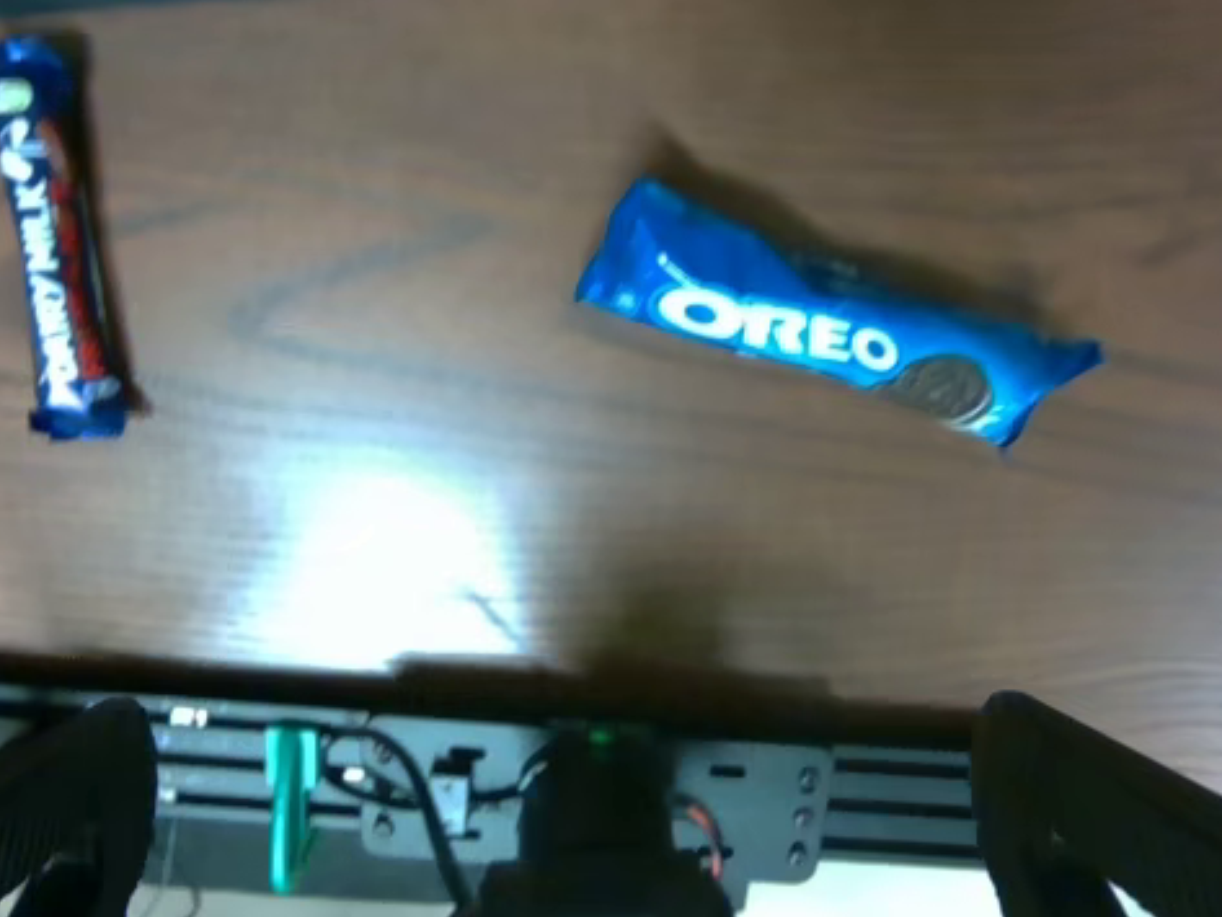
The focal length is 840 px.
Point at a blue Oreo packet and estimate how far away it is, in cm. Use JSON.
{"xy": [688, 275], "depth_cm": 29.2}
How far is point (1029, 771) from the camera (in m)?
0.083
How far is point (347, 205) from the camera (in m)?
0.328
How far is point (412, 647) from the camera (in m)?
0.373
